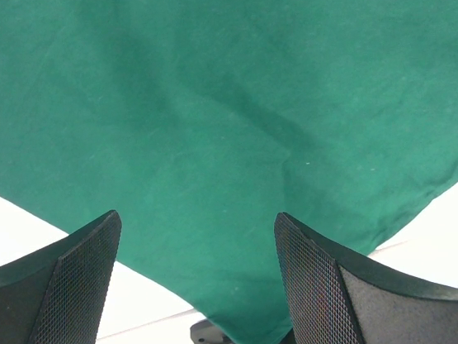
The remaining forward travel before the fingers are even with the green cloth near (202,106) is 97 mm.
The lateral move that lines the hand up with the green cloth near (202,106) is 3 mm right.
